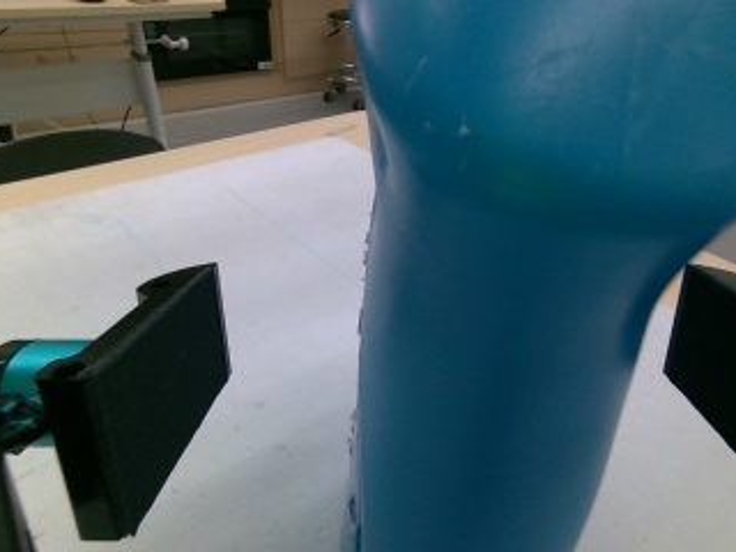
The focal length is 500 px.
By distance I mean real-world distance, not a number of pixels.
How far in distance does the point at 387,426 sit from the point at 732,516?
0.534ft

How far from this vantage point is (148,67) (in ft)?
5.169

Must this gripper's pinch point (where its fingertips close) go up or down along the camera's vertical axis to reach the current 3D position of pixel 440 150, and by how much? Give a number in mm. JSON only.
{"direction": "up", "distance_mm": 20}

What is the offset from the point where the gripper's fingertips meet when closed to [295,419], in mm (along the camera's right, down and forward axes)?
(-45, 48, 84)

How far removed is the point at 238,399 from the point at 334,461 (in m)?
0.049

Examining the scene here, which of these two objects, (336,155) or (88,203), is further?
(336,155)

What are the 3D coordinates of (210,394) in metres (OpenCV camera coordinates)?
(-0.029, 0.022, 0.093)

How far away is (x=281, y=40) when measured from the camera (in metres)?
2.505

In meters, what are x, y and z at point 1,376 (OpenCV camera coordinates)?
(-0.052, 0.014, 0.075)

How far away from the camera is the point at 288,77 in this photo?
103.44 inches

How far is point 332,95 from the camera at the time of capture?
8.821 ft

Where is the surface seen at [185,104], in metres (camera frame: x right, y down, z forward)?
(-0.852, -0.804, 2.399)

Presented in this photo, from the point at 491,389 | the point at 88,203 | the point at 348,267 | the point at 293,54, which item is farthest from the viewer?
the point at 293,54

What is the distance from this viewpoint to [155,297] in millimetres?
83

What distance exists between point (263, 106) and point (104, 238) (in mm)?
2436

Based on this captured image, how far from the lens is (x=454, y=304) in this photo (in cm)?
6.1

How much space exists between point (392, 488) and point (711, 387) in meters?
0.061

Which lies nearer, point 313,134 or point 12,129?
point 313,134

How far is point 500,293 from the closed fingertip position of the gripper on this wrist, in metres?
0.056

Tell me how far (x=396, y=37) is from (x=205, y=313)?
0.201 feet

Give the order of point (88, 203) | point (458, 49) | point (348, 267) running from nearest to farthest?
1. point (458, 49)
2. point (348, 267)
3. point (88, 203)

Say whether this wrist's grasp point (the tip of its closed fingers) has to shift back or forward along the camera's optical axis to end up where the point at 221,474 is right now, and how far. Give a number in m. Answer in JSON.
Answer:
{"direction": "forward", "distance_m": 0.064}

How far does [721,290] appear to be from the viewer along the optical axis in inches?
3.32

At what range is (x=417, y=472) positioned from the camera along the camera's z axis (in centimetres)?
8.2

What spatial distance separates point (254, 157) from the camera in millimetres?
402

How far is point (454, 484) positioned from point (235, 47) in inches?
104.84

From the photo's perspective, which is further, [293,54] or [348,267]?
[293,54]
